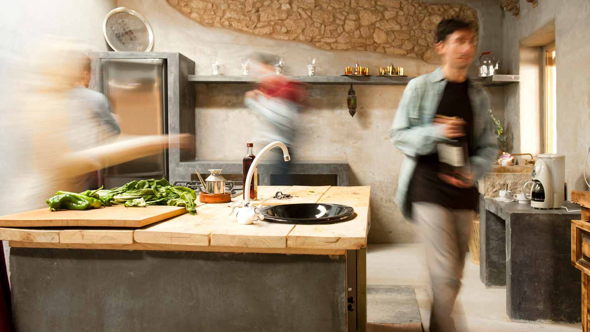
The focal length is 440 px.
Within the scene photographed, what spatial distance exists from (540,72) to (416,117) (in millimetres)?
3814

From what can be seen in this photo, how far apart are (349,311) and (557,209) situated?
1883 mm

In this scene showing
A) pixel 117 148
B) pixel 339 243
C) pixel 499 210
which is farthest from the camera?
pixel 117 148

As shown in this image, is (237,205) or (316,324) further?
(237,205)

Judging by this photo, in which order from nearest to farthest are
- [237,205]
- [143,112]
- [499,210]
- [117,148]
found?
[237,205], [499,210], [117,148], [143,112]

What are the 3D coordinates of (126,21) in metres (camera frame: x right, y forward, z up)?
(-2.13, 5.56, 1.82)

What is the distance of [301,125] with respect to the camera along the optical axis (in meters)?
5.29

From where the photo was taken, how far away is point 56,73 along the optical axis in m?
4.08

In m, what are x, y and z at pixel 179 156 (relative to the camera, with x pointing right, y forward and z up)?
(-1.36, 5.21, 0.11)

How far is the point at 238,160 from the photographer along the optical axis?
549 cm

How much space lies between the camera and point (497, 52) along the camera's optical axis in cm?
558

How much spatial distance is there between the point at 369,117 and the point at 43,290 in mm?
4506

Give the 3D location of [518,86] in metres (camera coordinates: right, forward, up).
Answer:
(2.56, 5.13, 0.91)

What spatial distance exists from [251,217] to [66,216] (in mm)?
768

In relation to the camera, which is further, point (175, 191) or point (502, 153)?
point (502, 153)

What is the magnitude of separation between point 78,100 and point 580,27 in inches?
171

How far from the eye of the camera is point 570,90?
3.73m

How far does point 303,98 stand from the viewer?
546 centimetres

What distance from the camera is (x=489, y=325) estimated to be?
3.04m

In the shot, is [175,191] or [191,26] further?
[191,26]

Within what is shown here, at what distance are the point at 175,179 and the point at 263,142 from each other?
5.93 ft

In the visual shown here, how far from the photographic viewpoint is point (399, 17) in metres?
5.63

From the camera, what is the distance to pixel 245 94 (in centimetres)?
570
